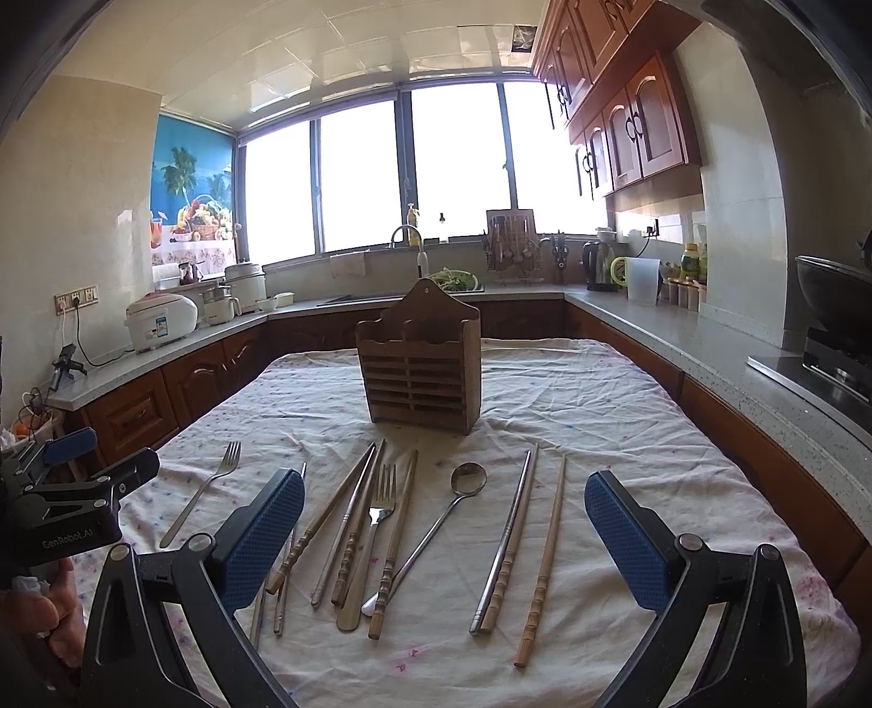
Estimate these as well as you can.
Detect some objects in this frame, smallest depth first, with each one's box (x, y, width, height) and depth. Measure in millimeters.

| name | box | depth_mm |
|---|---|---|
| wooden chopstick | [514, 454, 53, 214] | 144 |
| wooden chopstick | [368, 449, 50, 191] | 166 |
| wooden chopstick | [479, 443, 59, 190] | 172 |
| wooden chopstick | [331, 439, 55, 168] | 188 |
| wooden chopstick | [266, 443, 110, 151] | 196 |
| metal fork | [337, 465, 59, 166] | 295 |
| metal spoon | [361, 462, 126, 155] | 320 |
| metal fork | [159, 441, 82, 107] | 359 |
| brown wooden utensil holder | [355, 279, 126, 155] | 401 |
| clear plastic pitcher | [611, 257, 48, 48] | 964 |
| black electric kettle | [582, 241, 37, 50] | 1319 |
| white rice cooker | [225, 263, 42, 50] | 1680 |

